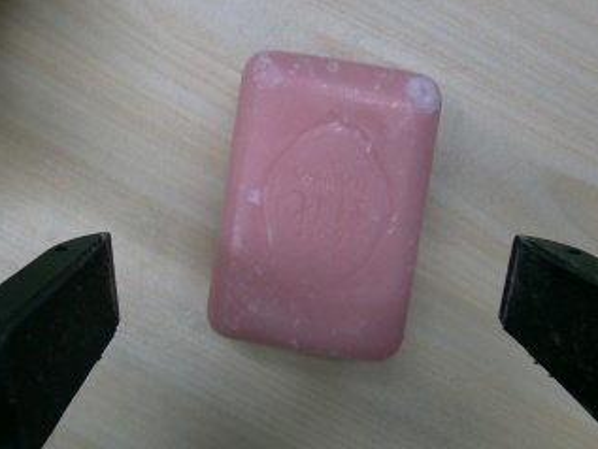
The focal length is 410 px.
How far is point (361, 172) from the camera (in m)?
0.10
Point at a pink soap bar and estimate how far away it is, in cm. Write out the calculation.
Position in the image: (332, 144)
Edges: (300, 349), (346, 64)
Size in the image = √((346 − 300)² + (349 − 64)²) = 289 px
Real size ≈ 7.5 cm
Distance = focal length × real size / size in the image = 410 × 7.5 / 289 = 10.6 cm
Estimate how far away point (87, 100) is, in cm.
13.1
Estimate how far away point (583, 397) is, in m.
0.07
